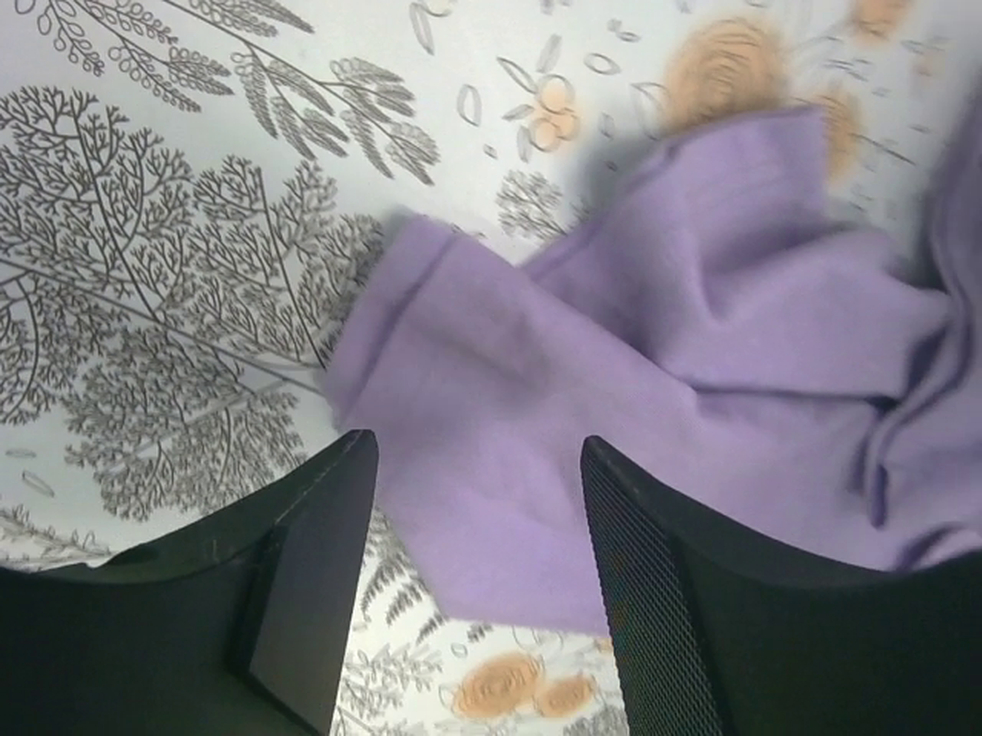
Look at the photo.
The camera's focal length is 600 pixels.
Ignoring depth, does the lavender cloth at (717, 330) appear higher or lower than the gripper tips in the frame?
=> The lavender cloth at (717, 330) is higher in the frame.
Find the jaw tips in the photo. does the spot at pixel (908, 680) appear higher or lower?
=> The spot at pixel (908, 680) is lower in the photo.
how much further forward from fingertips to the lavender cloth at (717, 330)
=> Roughly 34 mm ahead of the tips.
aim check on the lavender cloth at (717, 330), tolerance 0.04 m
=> No.
